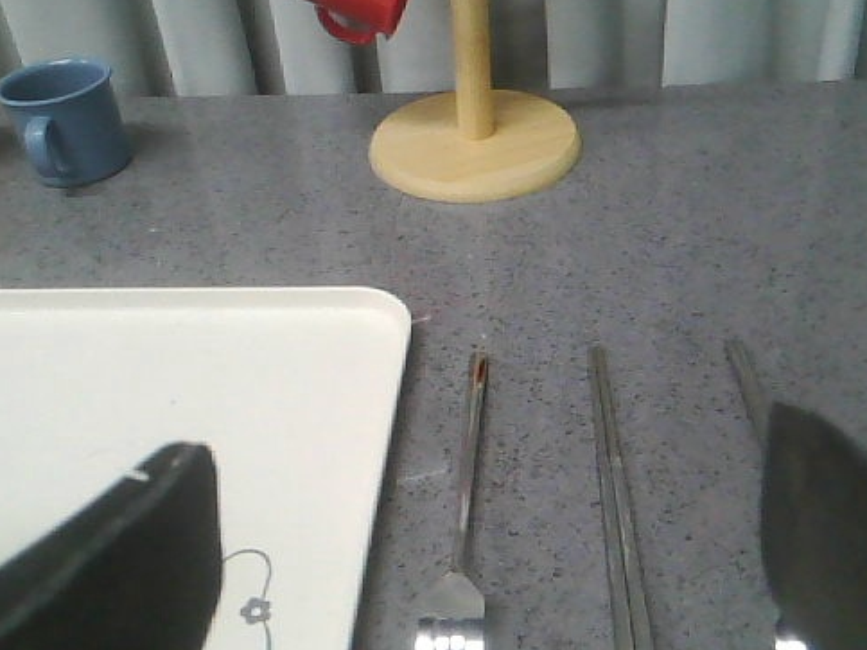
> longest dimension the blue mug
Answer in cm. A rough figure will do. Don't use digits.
nine centimetres
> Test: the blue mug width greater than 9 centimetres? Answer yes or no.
no
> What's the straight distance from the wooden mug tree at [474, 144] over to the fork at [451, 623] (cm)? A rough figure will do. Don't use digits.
thirty-five centimetres
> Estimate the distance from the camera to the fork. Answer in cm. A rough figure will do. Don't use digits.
thirty-three centimetres
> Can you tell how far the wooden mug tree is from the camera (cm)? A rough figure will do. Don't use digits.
sixty-one centimetres
